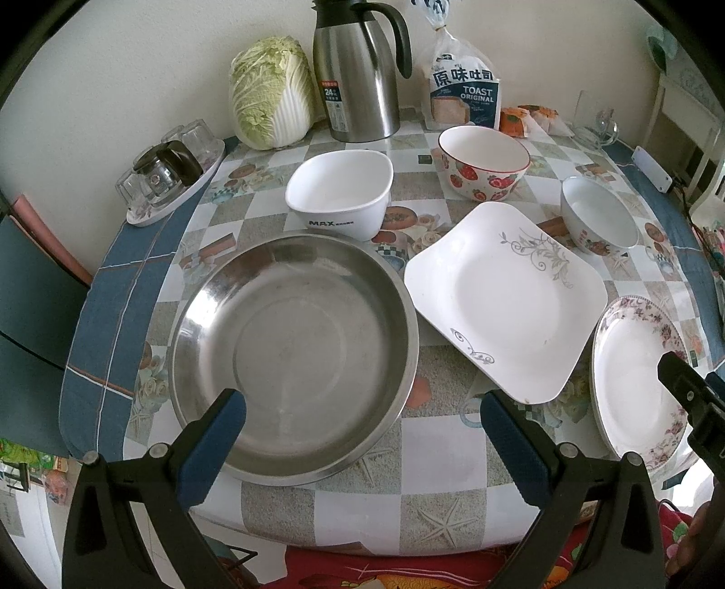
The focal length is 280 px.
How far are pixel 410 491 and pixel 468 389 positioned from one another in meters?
0.094

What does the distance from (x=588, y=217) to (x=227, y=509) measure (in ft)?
1.671

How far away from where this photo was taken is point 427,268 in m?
0.242

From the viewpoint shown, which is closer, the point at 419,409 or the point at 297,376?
the point at 419,409

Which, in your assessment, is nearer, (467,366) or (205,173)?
(467,366)

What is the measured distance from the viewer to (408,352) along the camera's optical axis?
20.0 cm

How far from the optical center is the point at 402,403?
184mm

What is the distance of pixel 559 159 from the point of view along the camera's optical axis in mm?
336

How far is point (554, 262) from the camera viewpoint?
0.235 m

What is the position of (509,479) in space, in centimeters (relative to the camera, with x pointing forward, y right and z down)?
(16.8, 11.8, 13.3)

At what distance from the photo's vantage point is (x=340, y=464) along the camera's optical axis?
17.1 cm

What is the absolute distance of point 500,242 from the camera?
0.854 feet

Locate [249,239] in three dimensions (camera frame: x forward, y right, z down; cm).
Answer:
(32.9, -14.3, -9.3)

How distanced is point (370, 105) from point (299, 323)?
35.6cm

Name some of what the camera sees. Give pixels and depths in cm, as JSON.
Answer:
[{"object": "cabbage", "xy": [272, 93], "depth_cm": 31.2}, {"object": "round steel plate", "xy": [295, 358], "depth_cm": 24.7}, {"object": "square white plate", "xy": [503, 299], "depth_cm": 23.7}, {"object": "square white bowl", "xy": [340, 193], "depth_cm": 33.0}, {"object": "toast bag", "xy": [465, 91], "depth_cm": 31.0}, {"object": "steel thermos jug", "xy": [358, 77], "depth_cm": 30.7}]

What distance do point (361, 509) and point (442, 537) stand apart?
69 mm

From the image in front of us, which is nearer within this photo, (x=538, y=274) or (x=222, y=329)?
(x=538, y=274)

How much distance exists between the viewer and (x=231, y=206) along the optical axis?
37.0 centimetres
